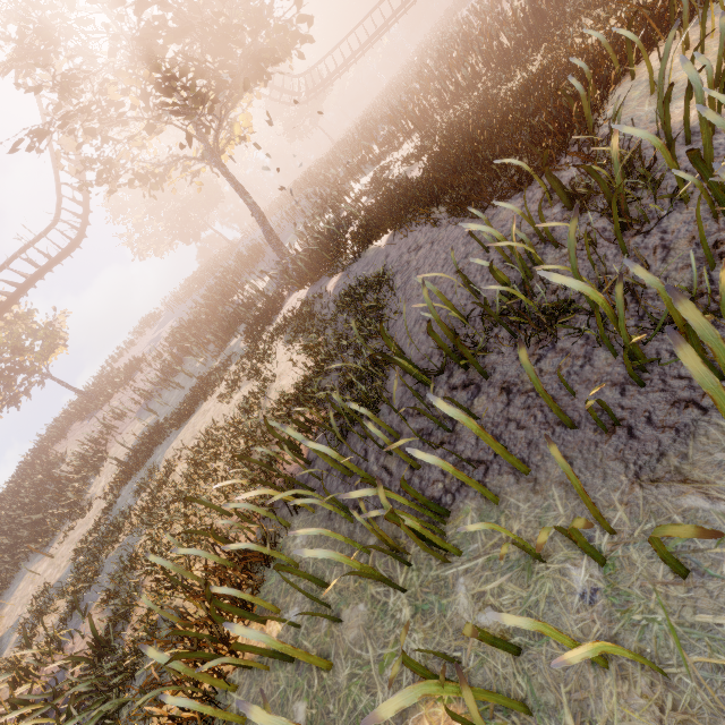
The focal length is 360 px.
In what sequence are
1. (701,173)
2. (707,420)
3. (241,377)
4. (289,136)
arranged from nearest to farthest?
(707,420) < (701,173) < (241,377) < (289,136)

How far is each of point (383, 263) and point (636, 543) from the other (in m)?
8.10

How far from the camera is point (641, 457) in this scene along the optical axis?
2.39 m

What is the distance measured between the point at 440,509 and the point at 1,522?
31701mm

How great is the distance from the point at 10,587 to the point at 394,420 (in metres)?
21.8

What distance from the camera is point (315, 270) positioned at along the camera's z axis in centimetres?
1393

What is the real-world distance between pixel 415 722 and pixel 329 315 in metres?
8.42

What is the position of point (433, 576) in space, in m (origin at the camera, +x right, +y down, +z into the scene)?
(0.58, 1.74, 2.95)

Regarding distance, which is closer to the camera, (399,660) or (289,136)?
(399,660)

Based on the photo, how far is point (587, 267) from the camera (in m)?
3.88

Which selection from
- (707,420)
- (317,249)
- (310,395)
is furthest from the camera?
(317,249)

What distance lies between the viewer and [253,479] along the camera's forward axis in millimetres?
6332

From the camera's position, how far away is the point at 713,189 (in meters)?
2.79

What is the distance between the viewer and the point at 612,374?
9.52 ft

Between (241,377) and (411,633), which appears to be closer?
(411,633)

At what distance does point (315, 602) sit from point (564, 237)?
5.07m

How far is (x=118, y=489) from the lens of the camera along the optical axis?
46.0ft

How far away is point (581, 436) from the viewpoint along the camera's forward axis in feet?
9.09

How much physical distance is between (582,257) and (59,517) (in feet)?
79.6

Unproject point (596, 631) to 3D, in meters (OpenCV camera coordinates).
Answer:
(1.30, 1.50, 2.02)

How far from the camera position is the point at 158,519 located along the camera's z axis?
8.82 metres

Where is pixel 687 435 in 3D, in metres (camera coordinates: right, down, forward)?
(2.04, 0.46, 2.28)

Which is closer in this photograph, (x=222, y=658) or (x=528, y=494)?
(x=528, y=494)
